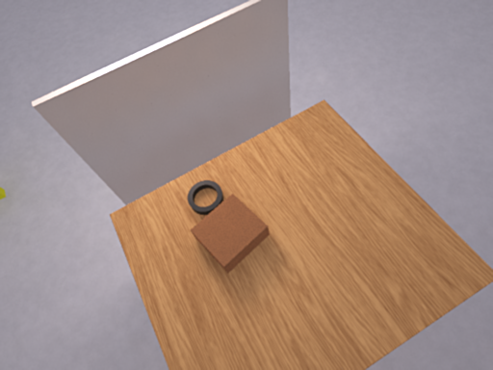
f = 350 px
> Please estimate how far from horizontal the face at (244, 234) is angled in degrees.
0
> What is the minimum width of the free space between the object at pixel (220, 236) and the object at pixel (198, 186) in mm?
22
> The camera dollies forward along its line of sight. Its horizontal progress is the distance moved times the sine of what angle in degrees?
31
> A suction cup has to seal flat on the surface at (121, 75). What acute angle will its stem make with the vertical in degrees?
90
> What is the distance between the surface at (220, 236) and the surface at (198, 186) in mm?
203
